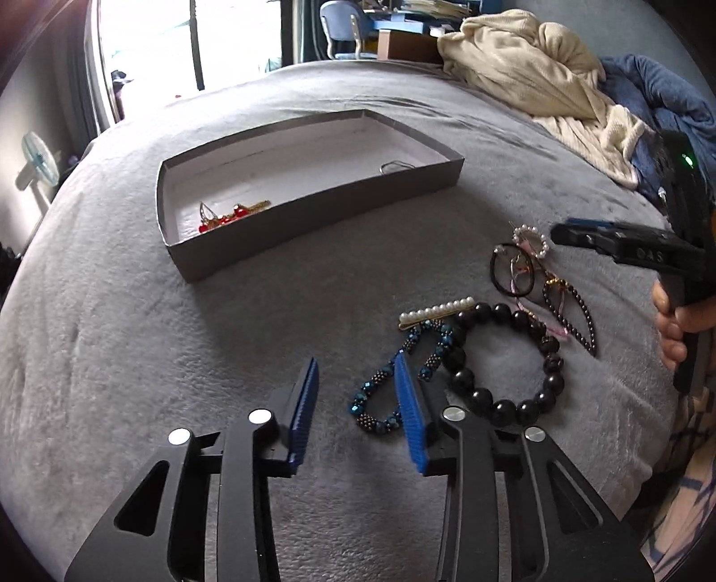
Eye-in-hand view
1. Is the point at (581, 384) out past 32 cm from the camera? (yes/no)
no
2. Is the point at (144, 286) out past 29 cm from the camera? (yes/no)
no
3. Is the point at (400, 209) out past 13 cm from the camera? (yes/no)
yes
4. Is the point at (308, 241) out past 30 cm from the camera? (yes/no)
no
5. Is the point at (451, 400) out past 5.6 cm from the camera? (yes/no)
yes
